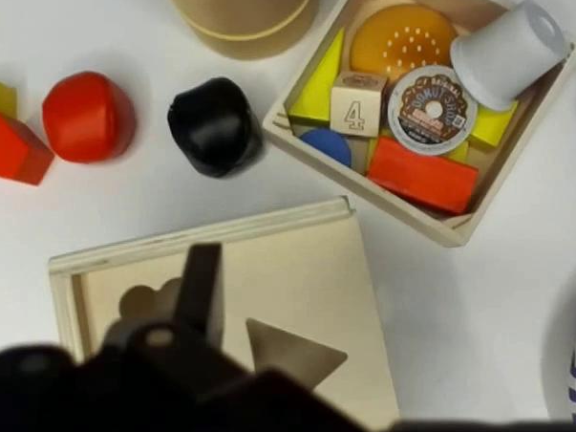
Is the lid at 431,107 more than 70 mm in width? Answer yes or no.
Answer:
no
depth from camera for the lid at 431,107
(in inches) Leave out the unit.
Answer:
15.6
